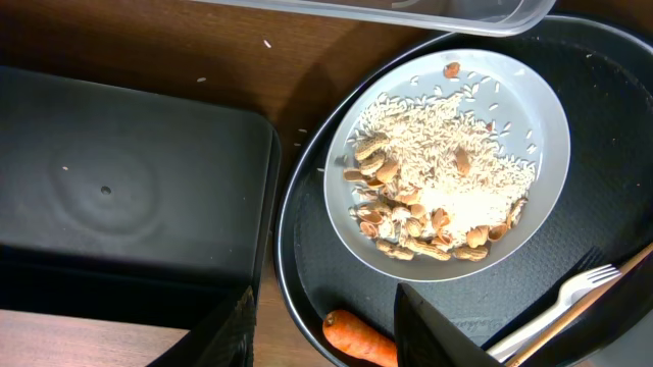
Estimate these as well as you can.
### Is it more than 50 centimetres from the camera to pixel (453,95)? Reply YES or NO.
NO

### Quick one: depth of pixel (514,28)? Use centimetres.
Around 14.2 centimetres

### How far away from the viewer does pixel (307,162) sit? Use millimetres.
Around 245 millimetres

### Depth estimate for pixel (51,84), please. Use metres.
Around 0.235 metres

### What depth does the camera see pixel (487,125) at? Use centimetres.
Around 24.9 centimetres

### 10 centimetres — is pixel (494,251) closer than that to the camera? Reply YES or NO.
NO

